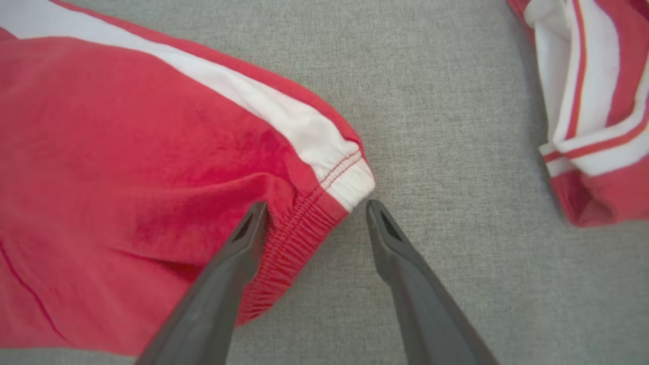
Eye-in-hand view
Operator: Could you estimate how much farther pixel column 454, row 274 is from the camera than pixel column 380, row 238? (Unit: millimeters)
Robot: 22 millimeters.
Operator: pixel column 569, row 174 or pixel column 348, row 47 nearer to camera
Robot: Pixel column 569, row 174.
Operator: Pixel column 569, row 174 to pixel column 348, row 47, how far? (Unit: millimeters)
Robot: 125 millimeters.
Operator: Quick sanity check: pixel column 63, row 336 more than 200 millimeters out from the camera?
Robot: No.
